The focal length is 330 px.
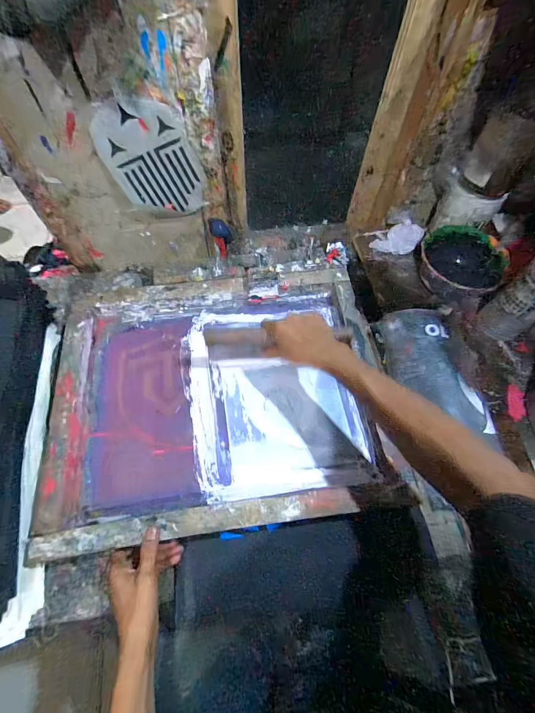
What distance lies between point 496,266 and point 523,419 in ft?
1.060

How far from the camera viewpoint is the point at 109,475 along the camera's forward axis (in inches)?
21.18

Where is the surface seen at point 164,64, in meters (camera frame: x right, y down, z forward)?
(-0.159, -0.448, 0.500)

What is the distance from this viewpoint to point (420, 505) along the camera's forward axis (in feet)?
1.692

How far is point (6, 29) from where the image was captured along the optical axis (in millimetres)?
337

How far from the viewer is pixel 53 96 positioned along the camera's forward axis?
1.680ft

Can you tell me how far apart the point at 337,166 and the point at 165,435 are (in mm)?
752

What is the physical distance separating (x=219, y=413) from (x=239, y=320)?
8.19 inches

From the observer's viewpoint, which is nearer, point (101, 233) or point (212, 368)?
point (212, 368)

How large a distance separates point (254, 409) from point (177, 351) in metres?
0.195

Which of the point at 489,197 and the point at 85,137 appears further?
the point at 489,197

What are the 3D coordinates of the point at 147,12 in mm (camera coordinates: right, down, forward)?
(-166, -475, 449)

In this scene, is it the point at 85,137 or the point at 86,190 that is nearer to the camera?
the point at 85,137

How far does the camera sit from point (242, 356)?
2.124 feet

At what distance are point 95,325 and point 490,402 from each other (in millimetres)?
796

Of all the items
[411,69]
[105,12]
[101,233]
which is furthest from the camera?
[101,233]

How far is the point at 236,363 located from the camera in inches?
25.28

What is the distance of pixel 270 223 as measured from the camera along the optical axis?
37.04 inches

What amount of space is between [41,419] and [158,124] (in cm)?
55.7

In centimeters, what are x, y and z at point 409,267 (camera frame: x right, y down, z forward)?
(32.1, -20.2, 74.6)

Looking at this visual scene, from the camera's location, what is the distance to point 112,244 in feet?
2.532

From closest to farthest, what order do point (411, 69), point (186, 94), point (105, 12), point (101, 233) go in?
point (105, 12), point (186, 94), point (411, 69), point (101, 233)

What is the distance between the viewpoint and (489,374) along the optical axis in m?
0.638
